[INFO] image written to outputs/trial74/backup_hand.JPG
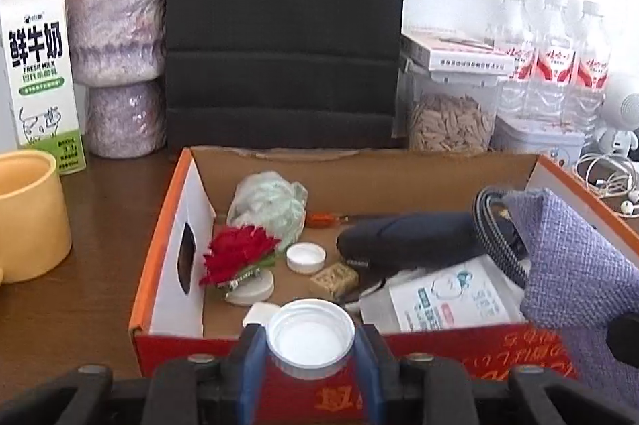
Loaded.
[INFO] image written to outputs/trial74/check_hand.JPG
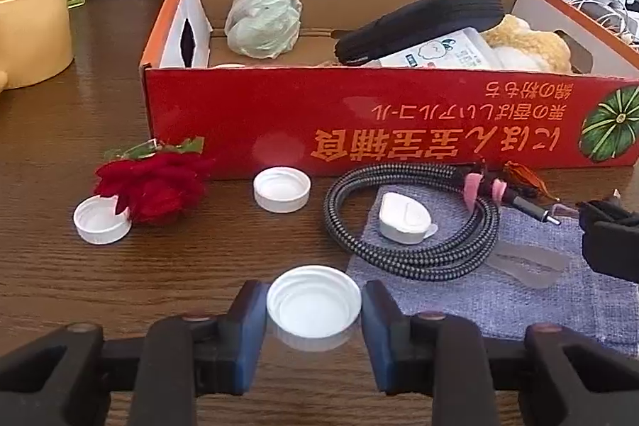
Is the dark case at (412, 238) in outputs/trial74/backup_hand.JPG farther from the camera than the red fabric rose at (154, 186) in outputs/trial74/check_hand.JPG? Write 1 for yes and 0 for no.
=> 1
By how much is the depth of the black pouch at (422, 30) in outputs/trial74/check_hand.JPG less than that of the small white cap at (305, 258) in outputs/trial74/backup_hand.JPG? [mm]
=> 60 mm
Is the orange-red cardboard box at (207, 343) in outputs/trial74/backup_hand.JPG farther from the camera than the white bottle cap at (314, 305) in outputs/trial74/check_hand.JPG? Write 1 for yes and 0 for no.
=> 1
